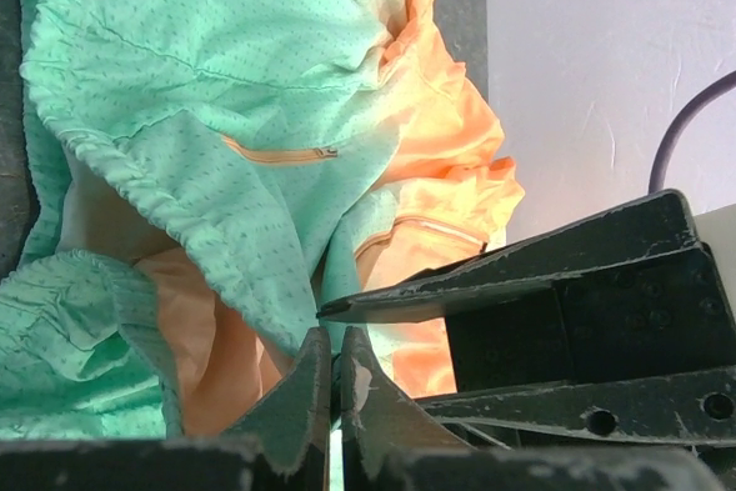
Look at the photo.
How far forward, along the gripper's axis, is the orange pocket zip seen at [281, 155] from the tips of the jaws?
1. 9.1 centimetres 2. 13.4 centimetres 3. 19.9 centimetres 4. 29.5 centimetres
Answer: 3
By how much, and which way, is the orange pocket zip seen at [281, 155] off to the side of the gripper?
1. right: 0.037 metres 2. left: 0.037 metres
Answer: 2
